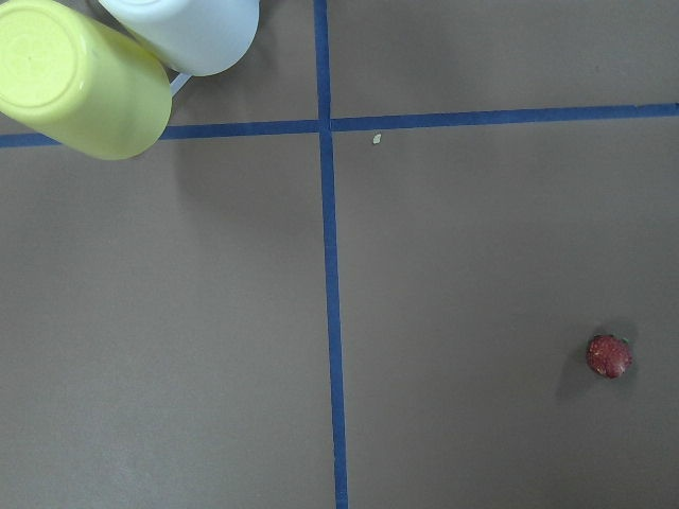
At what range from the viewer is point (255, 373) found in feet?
1.283

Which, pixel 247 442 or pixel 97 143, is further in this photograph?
pixel 247 442

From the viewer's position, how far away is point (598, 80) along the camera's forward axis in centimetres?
36.5

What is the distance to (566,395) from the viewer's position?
0.386 m

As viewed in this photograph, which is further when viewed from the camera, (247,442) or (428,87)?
(247,442)

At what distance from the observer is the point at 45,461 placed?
402 millimetres

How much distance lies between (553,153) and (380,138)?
0.427ft

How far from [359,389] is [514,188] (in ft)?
0.644

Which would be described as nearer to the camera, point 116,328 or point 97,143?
point 97,143

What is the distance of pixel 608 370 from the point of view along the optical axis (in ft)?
1.156

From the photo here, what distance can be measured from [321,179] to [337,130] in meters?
0.039

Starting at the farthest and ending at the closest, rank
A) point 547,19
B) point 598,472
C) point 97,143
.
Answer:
point 598,472 → point 547,19 → point 97,143

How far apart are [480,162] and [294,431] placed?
0.836 feet

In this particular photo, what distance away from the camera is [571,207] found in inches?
14.70

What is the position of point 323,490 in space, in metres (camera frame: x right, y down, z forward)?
(-0.014, 0.188, 0.398)

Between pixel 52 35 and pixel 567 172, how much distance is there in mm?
337

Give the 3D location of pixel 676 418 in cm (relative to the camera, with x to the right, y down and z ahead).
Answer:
(26.4, 12.6, 38.5)

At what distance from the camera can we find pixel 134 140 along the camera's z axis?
0.282m

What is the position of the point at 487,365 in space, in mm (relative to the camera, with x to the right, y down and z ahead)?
(115, 84, 385)

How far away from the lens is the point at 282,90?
372mm

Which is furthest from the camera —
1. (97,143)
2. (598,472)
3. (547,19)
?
(598,472)

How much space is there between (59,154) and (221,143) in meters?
0.126

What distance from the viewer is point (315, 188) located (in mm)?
378
